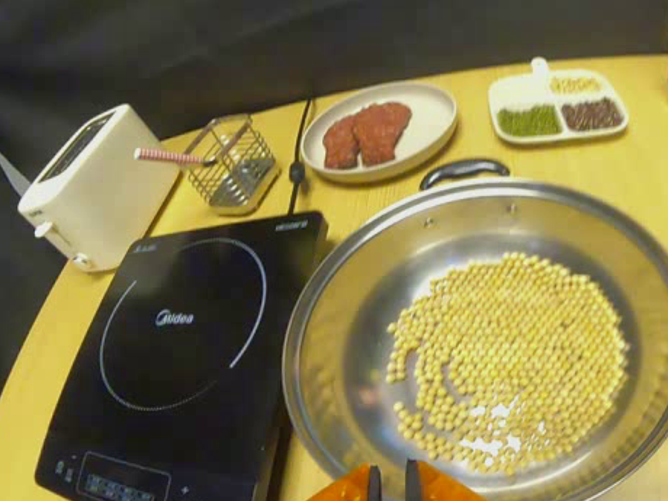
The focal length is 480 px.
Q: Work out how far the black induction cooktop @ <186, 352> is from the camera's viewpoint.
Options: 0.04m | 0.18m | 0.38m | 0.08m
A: 0.38m
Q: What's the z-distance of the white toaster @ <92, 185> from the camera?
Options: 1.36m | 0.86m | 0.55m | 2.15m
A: 0.55m
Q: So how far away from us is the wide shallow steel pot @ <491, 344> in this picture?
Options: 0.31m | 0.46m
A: 0.31m
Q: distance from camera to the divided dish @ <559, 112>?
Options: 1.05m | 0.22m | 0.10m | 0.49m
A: 0.49m
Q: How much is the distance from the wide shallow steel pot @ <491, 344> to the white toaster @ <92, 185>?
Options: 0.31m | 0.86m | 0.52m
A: 0.52m
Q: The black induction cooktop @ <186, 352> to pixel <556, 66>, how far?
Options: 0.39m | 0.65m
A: 0.65m
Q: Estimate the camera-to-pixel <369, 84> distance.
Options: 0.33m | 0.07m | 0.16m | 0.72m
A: 0.72m
